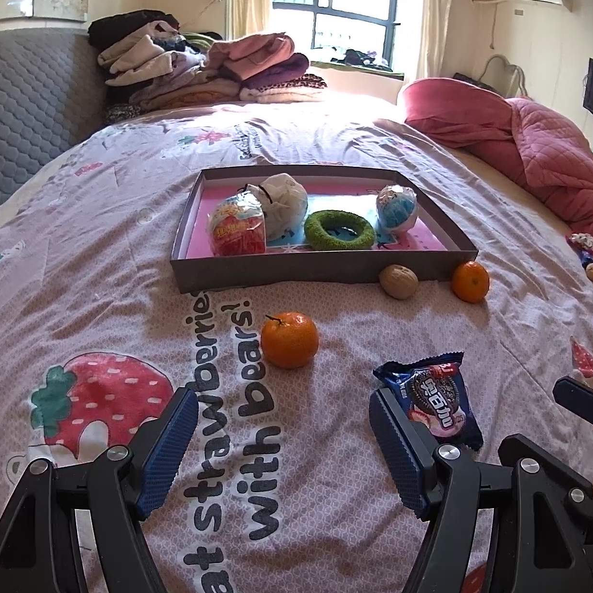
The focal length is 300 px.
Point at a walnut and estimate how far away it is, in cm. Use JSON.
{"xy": [398, 281], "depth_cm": 23.6}
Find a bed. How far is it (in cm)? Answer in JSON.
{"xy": [50, 283], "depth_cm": 23.9}
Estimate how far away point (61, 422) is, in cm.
15.1
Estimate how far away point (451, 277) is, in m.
0.28
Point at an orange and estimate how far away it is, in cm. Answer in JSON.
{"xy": [471, 281], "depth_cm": 24.4}
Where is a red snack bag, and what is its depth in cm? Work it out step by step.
Pixel: (238, 227)
Edges: (208, 224), (264, 220)
Size in pixels = √((264 - 208)² + (224 - 220)²) = 56 px
Real size ≈ 4.8 cm
Distance from the camera = focal length · real size / size in pixels = 300 · 4.8 / 56 = 25.7 cm
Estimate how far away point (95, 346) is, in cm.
19.8
